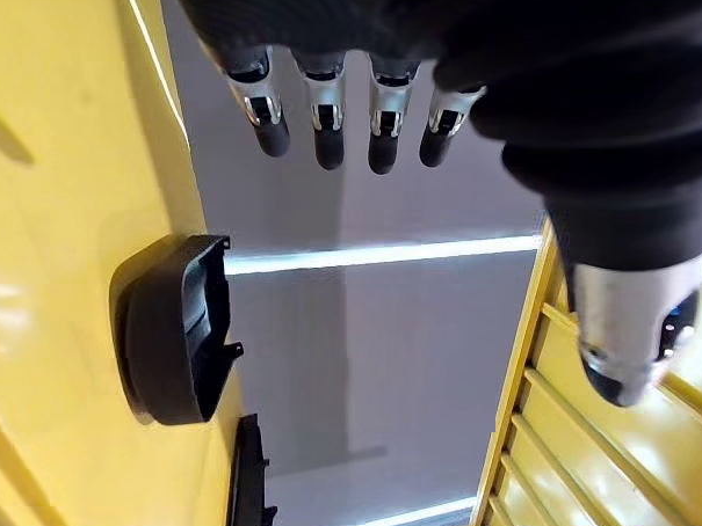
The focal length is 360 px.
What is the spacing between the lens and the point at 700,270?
0.068 meters

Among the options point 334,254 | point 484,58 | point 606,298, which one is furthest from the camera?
point 334,254

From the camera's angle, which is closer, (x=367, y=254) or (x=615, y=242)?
(x=615, y=242)

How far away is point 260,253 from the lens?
2.960 feet

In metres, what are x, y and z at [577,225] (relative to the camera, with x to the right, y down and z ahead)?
(0.046, -0.007, 0.073)

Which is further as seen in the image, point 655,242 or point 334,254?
point 334,254

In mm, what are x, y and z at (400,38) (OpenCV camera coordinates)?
(8, -36, 61)

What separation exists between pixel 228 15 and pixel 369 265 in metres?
0.926

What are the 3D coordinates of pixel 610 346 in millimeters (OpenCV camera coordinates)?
(62, 20, 84)

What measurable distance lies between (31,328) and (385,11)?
20.3cm

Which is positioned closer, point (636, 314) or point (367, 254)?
point (636, 314)

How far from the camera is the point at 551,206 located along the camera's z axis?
0.076m

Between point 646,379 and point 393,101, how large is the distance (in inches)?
4.57

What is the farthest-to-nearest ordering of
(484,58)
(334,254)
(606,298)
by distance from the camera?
1. (334,254)
2. (606,298)
3. (484,58)

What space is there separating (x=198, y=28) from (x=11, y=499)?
197mm

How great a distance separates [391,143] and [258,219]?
73.2 cm

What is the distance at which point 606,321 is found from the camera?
0.081m

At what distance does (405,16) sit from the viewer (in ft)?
0.192

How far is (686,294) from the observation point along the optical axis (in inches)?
2.77

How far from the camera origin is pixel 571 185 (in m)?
0.065

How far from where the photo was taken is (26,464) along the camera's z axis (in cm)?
15.6

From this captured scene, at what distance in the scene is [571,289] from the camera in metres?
0.085
